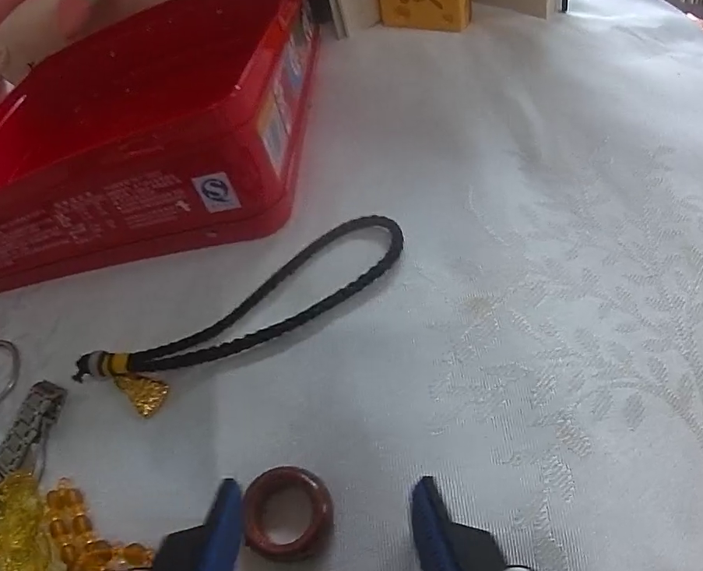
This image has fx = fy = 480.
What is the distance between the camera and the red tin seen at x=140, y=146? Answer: Around 169 mm.
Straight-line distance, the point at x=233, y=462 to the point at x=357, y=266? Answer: Around 88 mm.
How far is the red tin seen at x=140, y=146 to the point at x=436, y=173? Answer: Around 128 mm.
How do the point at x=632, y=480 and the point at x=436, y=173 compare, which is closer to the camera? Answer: The point at x=632, y=480.
